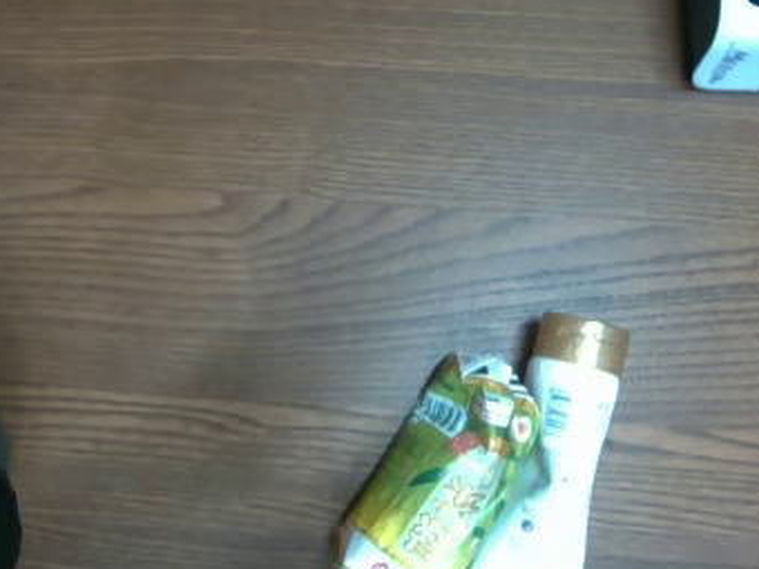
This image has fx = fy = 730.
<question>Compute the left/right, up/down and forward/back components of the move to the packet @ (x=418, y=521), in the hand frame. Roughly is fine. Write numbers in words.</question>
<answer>Right: sixteen millimetres, then down: two hundred six millimetres, then forward: one hundred ninety-four millimetres</answer>
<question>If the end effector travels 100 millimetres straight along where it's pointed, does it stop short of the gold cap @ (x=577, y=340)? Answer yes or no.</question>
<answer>Yes</answer>
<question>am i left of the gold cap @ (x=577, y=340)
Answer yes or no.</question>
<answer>Yes</answer>
